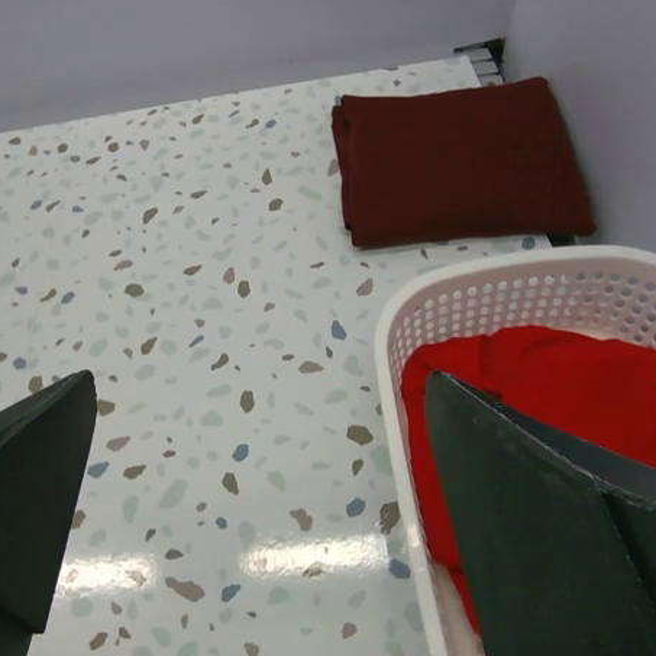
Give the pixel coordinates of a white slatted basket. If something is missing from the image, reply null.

[513, 277]

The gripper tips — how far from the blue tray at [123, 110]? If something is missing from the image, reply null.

null

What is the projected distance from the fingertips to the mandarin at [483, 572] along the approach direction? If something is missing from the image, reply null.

null

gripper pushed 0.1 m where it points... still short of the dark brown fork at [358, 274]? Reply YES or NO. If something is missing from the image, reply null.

null

